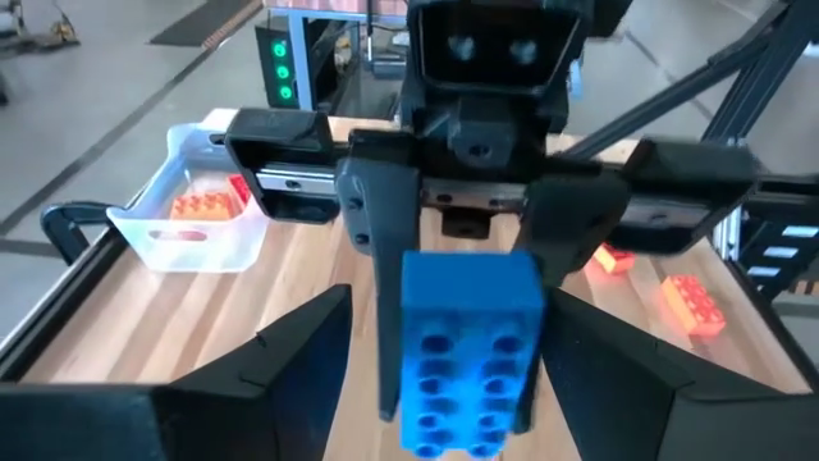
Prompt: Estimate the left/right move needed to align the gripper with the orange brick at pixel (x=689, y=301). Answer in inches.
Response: right 11.2 inches

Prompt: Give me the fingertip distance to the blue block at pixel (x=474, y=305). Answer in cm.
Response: 2.2 centimeters

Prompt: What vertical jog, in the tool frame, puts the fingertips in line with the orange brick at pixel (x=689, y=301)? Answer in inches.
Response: down 6.4 inches

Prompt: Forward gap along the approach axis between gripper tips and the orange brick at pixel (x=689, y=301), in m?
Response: 0.293 meters

